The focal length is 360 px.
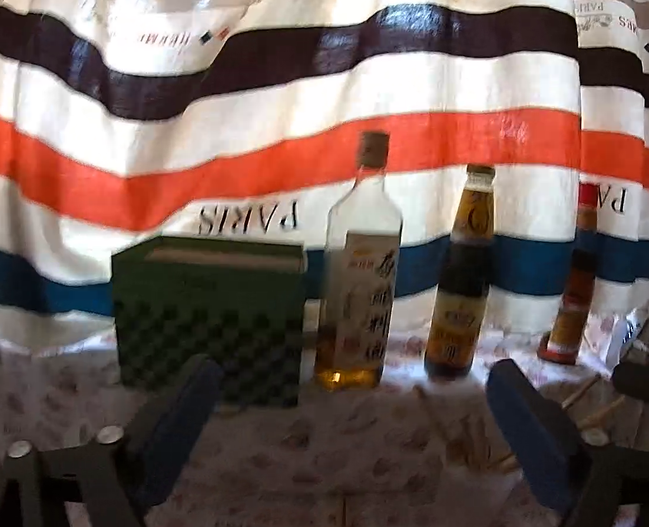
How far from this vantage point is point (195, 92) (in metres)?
0.310

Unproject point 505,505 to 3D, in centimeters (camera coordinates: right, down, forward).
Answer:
(21.6, 30.2, 33.2)

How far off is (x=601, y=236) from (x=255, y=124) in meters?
0.457

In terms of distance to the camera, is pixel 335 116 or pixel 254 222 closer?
pixel 335 116

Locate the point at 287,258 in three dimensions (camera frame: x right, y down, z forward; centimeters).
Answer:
(-3.6, -0.5, 35.0)

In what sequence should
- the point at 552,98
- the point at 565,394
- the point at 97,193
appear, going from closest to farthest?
the point at 552,98, the point at 97,193, the point at 565,394

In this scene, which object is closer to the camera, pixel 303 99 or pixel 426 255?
pixel 303 99

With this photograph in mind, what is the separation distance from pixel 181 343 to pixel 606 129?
563 mm

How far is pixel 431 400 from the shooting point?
350 mm

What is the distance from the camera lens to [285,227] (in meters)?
0.389

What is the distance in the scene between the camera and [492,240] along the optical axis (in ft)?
1.205

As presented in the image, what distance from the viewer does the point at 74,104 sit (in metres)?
0.296

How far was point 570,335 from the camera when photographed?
39.9 cm

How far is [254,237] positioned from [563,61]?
0.401 metres

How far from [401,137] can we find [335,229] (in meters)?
0.120

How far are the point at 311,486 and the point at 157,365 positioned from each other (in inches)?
8.49

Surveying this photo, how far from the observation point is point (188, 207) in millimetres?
381

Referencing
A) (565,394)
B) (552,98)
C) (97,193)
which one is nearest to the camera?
(552,98)

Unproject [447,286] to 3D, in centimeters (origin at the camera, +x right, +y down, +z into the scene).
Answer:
(13.5, 2.5, 38.2)

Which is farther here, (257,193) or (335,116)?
(257,193)

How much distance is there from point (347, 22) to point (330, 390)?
1.313 feet

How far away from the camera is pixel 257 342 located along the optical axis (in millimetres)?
297

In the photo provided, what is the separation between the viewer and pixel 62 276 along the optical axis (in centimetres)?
31.5
